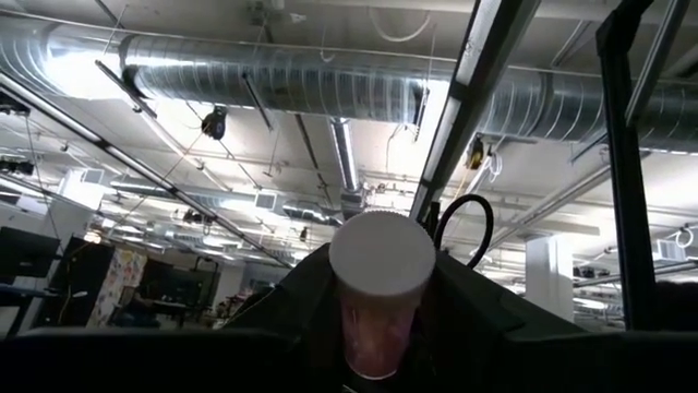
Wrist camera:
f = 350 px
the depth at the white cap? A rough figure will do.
Approx. 9 cm.

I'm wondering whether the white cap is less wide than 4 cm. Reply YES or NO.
YES.

